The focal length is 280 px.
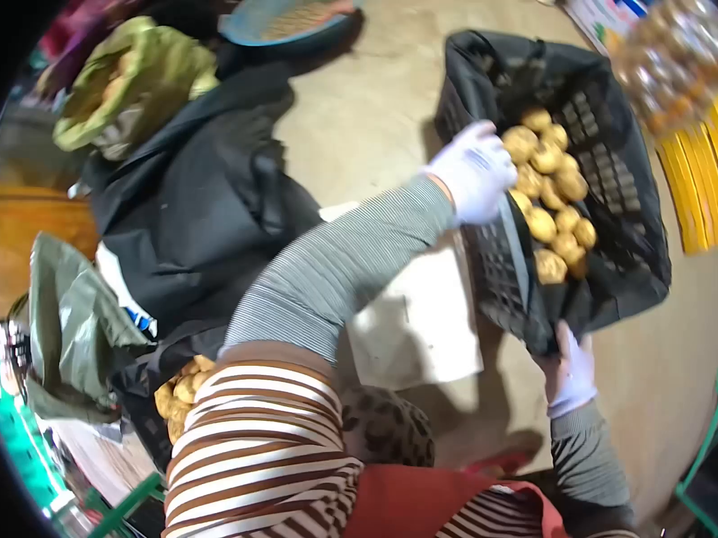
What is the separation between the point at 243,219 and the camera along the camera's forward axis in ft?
1.399

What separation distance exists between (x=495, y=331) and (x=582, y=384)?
1.177 ft

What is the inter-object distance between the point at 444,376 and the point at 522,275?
39.3 centimetres

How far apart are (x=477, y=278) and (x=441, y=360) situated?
0.213 meters

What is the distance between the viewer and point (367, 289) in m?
0.262

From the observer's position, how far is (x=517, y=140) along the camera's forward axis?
1.573ft

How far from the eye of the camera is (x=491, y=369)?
23.05 inches

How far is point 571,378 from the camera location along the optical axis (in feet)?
0.751

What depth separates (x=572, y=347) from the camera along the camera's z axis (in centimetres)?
25.0

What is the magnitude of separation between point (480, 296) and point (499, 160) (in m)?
0.358

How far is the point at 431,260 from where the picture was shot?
0.590 meters

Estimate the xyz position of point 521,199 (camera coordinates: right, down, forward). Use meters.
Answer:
(0.338, -0.149, 0.495)

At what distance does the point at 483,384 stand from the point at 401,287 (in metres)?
0.326

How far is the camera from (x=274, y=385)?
0.596 ft

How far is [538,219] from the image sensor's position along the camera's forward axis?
48.6 centimetres

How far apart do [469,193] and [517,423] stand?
68.6 centimetres

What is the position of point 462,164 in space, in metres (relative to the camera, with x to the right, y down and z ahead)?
(0.112, -0.116, 0.273)

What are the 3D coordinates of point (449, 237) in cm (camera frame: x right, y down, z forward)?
(19.7, -7.0, 58.1)
